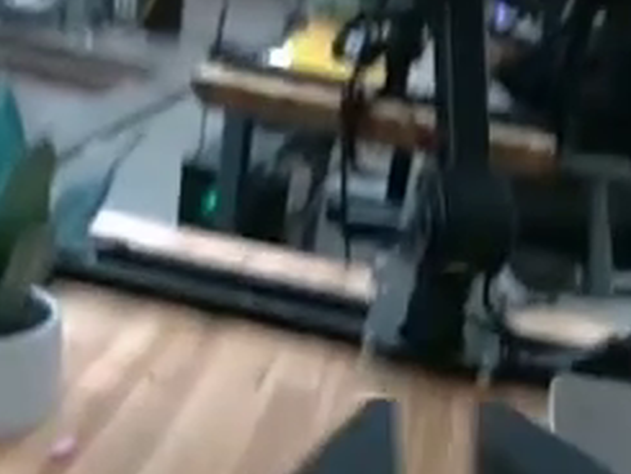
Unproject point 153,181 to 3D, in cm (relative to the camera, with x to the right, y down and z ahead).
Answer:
(-66.6, -22.3, 353.8)

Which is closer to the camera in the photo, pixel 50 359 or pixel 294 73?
pixel 50 359

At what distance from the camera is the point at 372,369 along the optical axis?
73.9 centimetres

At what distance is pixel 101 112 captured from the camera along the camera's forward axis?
4318mm

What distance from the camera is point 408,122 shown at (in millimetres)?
1718

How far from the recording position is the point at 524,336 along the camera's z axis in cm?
78.3

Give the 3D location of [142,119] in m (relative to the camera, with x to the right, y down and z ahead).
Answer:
(-0.853, -0.577, 4.284)

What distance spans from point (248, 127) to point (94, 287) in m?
1.17

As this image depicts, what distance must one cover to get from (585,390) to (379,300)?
25.7 centimetres

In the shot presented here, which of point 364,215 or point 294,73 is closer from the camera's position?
point 294,73

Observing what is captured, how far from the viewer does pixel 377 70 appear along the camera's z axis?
1.83 m

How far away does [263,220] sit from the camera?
7.626ft

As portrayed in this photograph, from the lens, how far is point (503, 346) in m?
0.76

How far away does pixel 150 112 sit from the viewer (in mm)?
4455

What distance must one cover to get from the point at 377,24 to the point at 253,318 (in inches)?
41.68

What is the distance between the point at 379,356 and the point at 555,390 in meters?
0.20

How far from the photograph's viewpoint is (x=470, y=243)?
0.72 meters

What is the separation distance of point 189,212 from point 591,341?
1.67 meters

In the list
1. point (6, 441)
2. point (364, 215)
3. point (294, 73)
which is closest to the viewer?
point (6, 441)

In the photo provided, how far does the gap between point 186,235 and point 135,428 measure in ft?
1.15

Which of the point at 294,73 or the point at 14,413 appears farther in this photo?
the point at 294,73

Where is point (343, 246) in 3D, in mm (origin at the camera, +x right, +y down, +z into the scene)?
(98, 34, 2779)

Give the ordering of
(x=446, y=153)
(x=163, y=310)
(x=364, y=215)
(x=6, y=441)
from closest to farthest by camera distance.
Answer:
(x=6, y=441) < (x=446, y=153) < (x=163, y=310) < (x=364, y=215)
